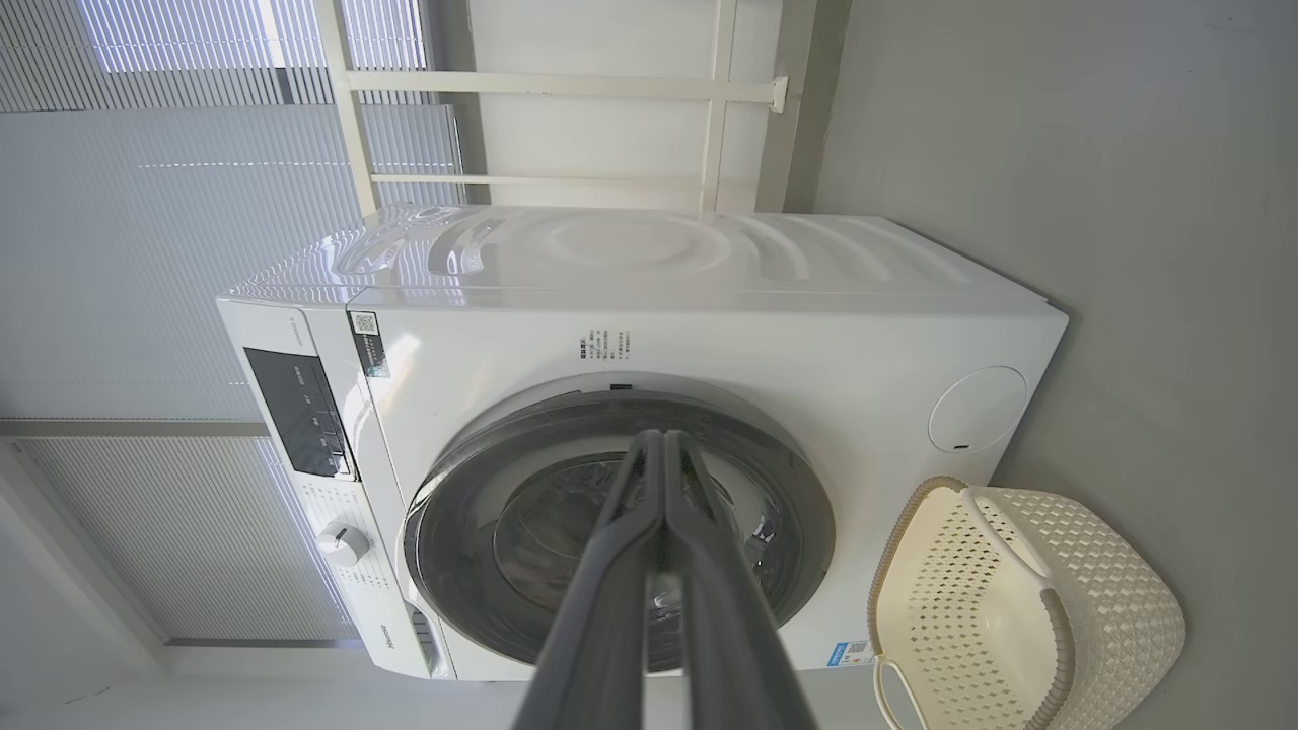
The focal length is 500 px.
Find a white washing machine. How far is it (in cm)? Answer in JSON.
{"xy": [471, 341], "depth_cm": 43.6}
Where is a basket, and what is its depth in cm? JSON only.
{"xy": [1025, 614], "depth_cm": 54.8}
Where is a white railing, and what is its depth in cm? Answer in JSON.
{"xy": [714, 89], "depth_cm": 108.8}
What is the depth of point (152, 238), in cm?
119.9
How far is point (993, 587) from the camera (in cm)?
57.4
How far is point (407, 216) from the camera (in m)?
0.660
